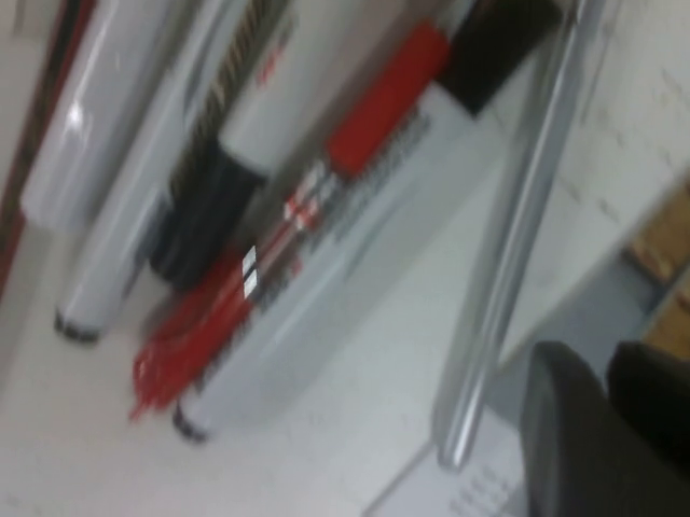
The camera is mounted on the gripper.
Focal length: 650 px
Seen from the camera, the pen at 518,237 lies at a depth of 0.201 m.
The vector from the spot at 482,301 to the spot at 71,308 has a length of 0.121 m.
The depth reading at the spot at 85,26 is 0.168 m.
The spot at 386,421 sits 0.217 m from the camera.
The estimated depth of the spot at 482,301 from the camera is 0.206 m.
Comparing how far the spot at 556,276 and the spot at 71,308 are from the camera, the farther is the spot at 556,276.
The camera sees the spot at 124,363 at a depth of 0.205 m.
